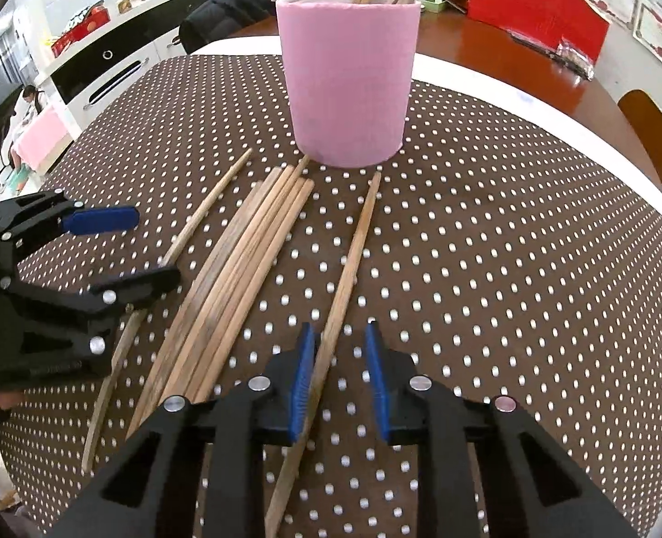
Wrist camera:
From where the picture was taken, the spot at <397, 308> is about 13.4 cm away.
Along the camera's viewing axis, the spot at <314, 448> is 10.8 cm out.
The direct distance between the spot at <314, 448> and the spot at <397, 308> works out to 7.8 cm.
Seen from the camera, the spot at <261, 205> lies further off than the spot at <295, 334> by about 3.1 cm.
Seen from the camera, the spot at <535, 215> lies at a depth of 15.5 cm.
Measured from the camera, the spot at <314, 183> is 17.4 cm away.
